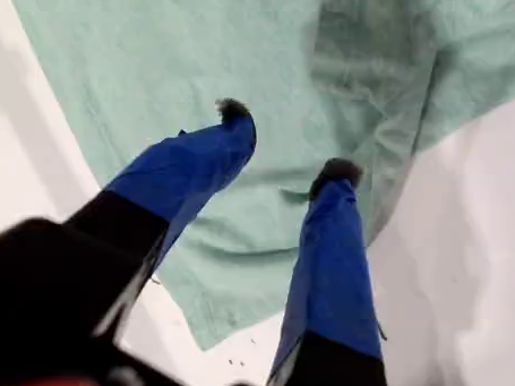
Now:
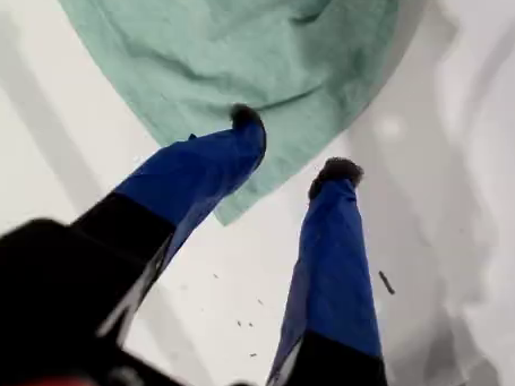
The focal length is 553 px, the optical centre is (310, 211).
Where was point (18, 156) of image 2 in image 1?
[18, 188]
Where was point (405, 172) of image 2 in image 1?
[402, 223]
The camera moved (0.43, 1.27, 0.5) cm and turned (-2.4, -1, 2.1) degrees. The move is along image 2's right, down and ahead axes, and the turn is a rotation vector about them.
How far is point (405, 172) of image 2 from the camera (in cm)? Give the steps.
Same point in image 1: (402, 223)
Lens distortion: small
Without the rotation = (402, 223) rotated by (2.4, 1, -2.1) degrees = (412, 196)
Disparity in y = 196 - 172 = 24 px
Pixels from centre = 196 - 211 = -15 px
Depth = (focal length * move down - pixels from centre * move ahead) / disparity = (553 * 1.27 - (-15) * 0.5) / 24 = (702.31 - (-7.5)) / 24 = 709.81 / 24 = 29.6 cm
